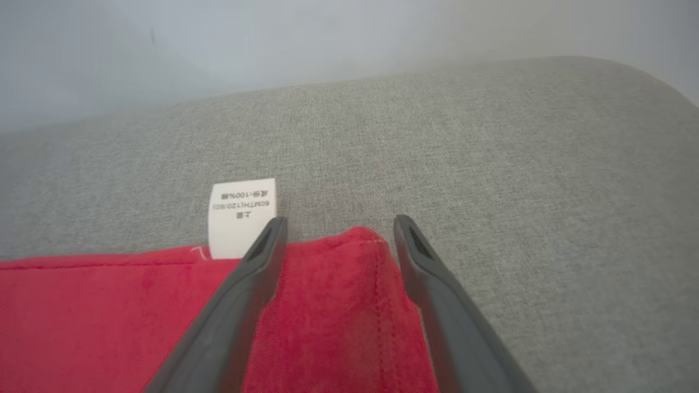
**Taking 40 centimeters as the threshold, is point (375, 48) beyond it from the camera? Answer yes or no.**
no

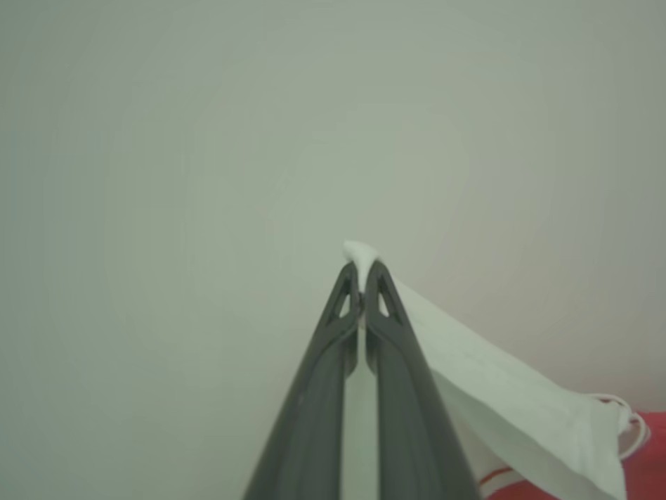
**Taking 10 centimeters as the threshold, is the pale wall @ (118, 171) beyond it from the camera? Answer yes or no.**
yes

